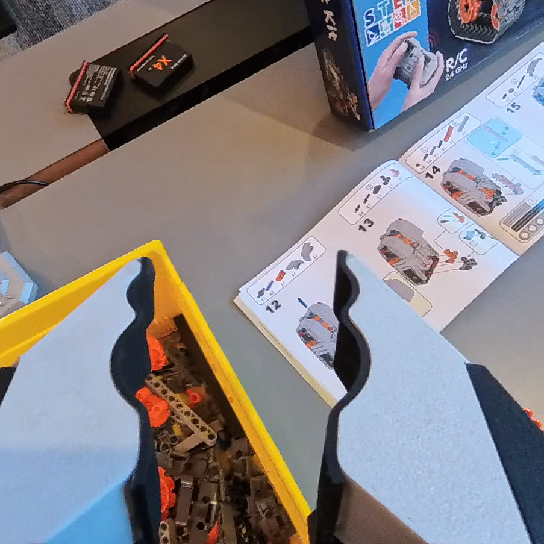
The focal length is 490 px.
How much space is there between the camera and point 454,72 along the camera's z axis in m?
0.426

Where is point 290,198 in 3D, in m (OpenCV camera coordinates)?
(0.014, -0.060, 0.420)

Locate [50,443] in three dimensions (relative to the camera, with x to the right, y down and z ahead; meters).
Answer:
(-0.035, 0.027, 0.073)

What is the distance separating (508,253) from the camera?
378 millimetres

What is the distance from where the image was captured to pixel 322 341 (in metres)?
0.364

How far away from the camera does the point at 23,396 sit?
0.082 metres

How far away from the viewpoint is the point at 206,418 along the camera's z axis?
33.6cm

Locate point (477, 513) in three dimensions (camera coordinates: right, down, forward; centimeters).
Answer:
(2.8, 3.3, 6.6)

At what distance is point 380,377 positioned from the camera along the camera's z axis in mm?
89

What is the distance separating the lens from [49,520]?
62 mm

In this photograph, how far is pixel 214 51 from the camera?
49.9 cm

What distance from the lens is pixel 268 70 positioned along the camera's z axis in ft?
1.586
